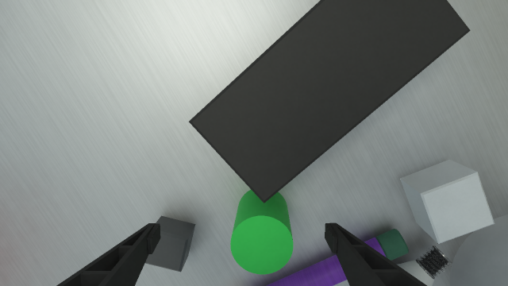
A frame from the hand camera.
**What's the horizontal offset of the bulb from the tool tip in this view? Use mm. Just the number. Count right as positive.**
103

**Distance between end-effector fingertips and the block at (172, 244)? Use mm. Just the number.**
51

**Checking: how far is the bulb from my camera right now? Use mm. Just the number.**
201

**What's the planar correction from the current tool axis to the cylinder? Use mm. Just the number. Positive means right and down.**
(9, 2)

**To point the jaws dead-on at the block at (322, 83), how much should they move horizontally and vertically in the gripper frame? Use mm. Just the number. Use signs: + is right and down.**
(35, -70)

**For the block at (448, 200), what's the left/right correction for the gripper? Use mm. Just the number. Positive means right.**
104

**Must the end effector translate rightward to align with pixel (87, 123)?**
No.

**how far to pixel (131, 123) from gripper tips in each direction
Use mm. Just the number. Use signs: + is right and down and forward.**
(-66, -46, 49)

